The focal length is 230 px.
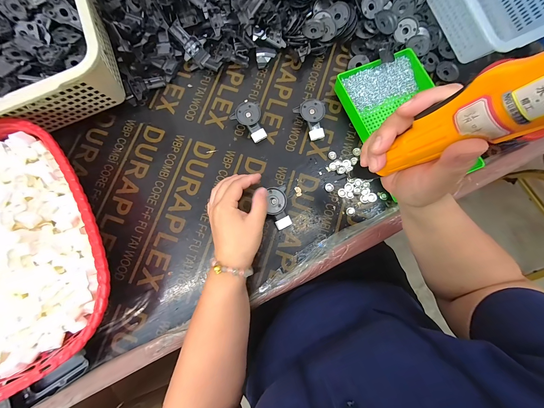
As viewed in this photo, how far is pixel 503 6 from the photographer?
0.45m

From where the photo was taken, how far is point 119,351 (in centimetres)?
34.9

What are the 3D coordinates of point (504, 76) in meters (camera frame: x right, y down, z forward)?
(0.138, -0.076, 0.137)

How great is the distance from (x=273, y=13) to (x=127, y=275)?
50.8 centimetres

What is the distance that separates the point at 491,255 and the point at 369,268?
0.755 ft

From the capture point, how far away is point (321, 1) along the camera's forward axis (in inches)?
17.03

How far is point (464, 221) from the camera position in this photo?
0.27 m

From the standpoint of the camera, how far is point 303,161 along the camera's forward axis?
1.364ft

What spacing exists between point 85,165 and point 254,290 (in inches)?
14.59

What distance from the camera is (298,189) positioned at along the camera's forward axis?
0.40 metres

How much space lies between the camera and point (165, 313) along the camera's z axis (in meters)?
0.36

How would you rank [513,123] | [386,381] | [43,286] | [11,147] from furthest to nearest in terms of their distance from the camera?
1. [11,147]
2. [43,286]
3. [386,381]
4. [513,123]

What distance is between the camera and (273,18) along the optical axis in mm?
403

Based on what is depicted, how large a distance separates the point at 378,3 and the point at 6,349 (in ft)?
2.52

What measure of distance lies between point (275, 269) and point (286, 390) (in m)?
0.16

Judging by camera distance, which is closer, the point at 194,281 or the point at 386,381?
the point at 386,381

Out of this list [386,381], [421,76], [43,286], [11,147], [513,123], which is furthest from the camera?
[421,76]

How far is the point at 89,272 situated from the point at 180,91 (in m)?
0.34

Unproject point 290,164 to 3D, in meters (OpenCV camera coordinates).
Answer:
(0.034, -0.071, 0.414)

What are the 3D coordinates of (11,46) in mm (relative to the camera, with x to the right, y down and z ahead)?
(-370, -224, 327)

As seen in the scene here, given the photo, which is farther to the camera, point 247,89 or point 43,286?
point 247,89

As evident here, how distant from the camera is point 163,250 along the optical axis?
1.249 ft
